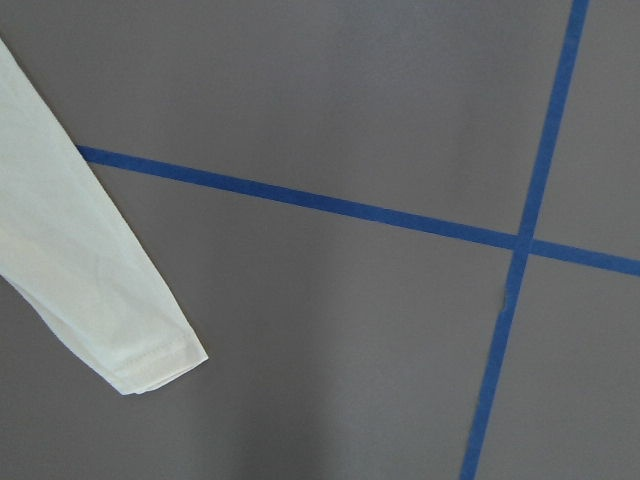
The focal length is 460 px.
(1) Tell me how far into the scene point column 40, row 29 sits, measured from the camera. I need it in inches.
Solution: Approximately 12.3 in.
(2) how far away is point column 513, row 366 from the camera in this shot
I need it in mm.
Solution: 306 mm from the camera.
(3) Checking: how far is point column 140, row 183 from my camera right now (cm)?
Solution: 31.5 cm from the camera.
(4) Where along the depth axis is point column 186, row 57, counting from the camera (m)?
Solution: Around 0.307 m.
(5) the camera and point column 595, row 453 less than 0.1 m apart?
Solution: no
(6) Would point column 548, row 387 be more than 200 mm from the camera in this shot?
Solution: yes
